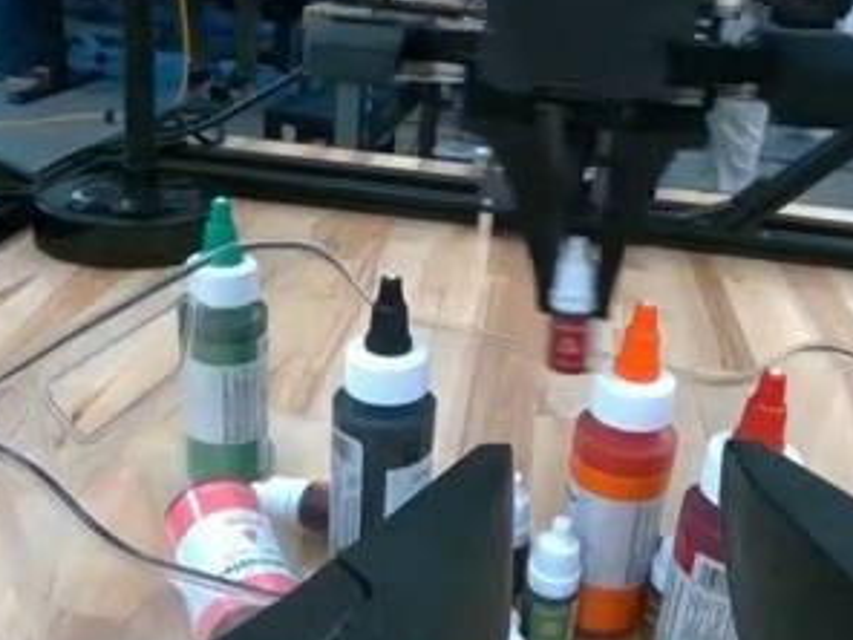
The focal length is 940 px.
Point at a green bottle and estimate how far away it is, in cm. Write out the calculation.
Pixel: (220, 338)
Edges: (183, 340), (267, 338)
Span in pixels = sqrt((267 - 183)^2 + (340 - 338)^2) = 84 px
Real span: about 3.2 cm
Depth = focal length * real span / span in pixels = 940 * 3.2 / 84 = 35.8 cm
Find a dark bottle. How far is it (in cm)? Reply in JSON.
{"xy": [384, 410], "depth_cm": 30.1}
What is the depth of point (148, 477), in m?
0.397
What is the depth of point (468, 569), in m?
0.075
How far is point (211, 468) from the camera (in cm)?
38.9
